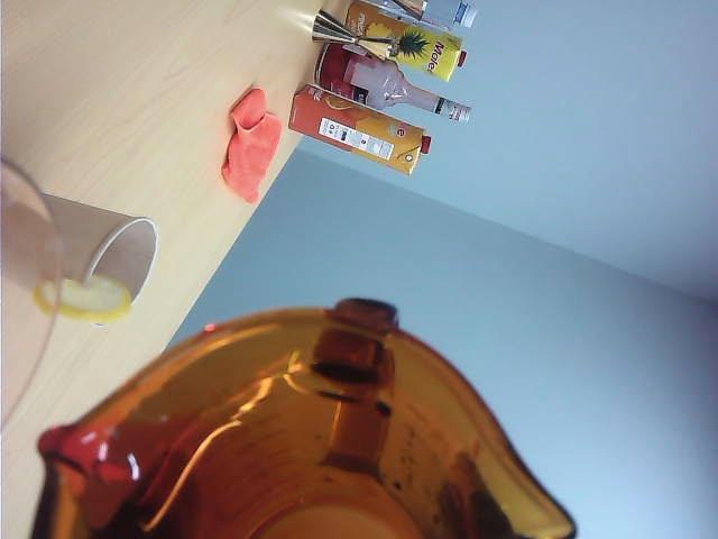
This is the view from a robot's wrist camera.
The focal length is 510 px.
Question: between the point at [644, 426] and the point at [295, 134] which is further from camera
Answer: the point at [644, 426]

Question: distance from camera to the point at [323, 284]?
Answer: 2.09 metres

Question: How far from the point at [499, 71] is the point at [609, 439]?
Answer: 1.48 metres

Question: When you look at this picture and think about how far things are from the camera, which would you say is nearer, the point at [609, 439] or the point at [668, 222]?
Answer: the point at [609, 439]

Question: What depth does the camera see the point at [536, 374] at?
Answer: 2.05 metres

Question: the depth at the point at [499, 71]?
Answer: 2.04 metres

